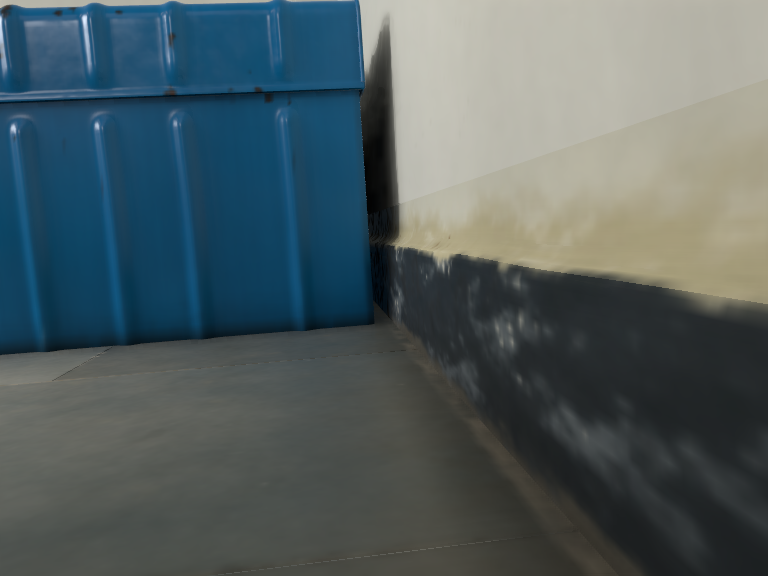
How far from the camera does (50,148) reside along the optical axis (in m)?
0.589

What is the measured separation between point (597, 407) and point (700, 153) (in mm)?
74

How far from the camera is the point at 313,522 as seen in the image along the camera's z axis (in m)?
0.211

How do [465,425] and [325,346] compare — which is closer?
[465,425]

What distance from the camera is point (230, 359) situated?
0.505m

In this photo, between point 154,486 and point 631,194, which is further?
point 154,486

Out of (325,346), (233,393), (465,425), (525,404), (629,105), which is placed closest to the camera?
(629,105)

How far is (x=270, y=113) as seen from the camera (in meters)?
0.610

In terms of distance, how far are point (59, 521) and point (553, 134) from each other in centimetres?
23.4

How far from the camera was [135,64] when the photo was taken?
58.7 centimetres

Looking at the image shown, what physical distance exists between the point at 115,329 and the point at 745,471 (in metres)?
0.602

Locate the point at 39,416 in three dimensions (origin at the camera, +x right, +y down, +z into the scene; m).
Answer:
(-0.210, 0.079, 0.369)

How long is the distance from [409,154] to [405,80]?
0.065 metres

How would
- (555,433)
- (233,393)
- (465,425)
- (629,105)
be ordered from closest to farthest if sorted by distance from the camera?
(629,105) → (555,433) → (465,425) → (233,393)

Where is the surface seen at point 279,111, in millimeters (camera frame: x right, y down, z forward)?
(-106, -178, 610)

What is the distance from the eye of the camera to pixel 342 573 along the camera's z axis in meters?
0.178

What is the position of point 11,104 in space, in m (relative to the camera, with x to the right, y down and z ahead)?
(-0.359, -0.177, 0.581)

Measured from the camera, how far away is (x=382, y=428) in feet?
1.002

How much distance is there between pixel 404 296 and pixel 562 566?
38.1 centimetres

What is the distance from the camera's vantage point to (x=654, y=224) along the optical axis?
0.530 ft

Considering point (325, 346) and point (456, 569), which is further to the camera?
point (325, 346)

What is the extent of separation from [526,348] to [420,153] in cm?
30.0

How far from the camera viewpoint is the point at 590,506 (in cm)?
18.3
